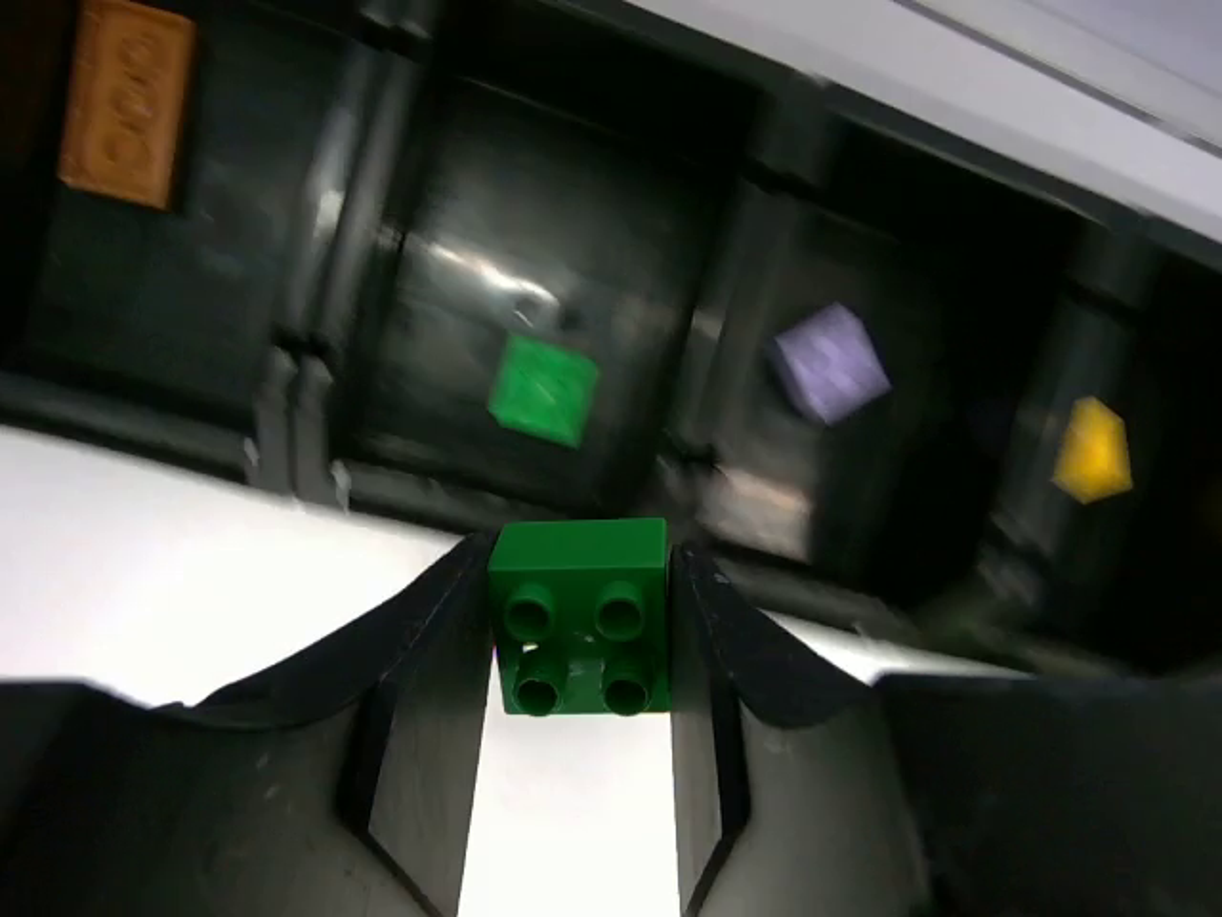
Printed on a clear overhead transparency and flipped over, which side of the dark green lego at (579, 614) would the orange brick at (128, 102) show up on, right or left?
right
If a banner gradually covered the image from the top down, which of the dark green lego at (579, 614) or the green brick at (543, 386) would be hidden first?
the green brick
